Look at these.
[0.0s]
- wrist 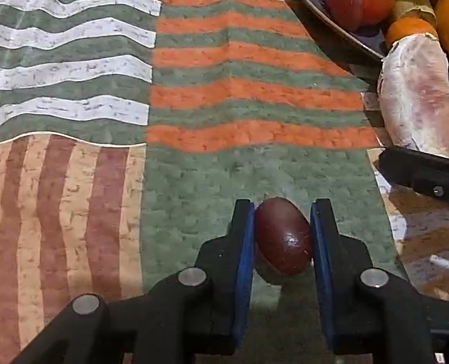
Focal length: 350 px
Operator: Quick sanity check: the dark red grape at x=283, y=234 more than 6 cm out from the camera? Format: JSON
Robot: {"estimate": true}
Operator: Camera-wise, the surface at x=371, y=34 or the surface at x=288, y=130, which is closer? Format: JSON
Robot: {"estimate": "surface at x=288, y=130"}
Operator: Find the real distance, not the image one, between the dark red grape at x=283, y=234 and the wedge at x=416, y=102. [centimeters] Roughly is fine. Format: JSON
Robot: {"estimate_cm": 10}
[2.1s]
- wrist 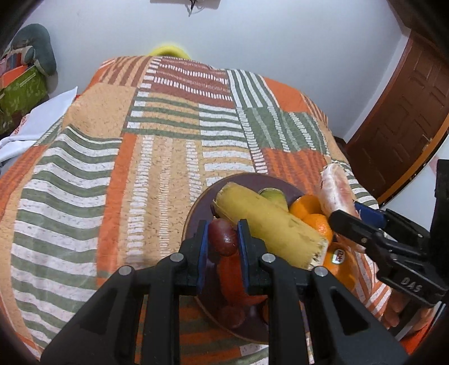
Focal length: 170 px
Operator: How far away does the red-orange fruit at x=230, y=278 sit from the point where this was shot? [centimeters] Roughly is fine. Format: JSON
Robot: {"estimate_cm": 11}
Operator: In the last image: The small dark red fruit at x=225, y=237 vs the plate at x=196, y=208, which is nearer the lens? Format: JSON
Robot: {"estimate": "small dark red fruit"}
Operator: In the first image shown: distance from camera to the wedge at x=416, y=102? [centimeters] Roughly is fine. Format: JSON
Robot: {"estimate_cm": 15}
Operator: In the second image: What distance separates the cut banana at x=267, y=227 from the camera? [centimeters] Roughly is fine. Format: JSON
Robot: {"estimate_cm": 12}
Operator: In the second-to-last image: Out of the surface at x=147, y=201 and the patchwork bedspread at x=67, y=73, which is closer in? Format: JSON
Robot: {"estimate": "surface at x=147, y=201"}
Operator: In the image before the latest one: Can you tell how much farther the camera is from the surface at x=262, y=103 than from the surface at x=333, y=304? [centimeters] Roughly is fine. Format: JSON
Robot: {"estimate_cm": 9}
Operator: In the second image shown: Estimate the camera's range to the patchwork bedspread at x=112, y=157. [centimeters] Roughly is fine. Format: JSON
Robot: {"estimate_cm": 18}
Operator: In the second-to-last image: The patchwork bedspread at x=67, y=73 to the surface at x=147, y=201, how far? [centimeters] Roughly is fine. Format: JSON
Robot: {"estimate_cm": 8}
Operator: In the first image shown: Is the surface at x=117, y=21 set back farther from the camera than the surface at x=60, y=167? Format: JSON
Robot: {"estimate": true}
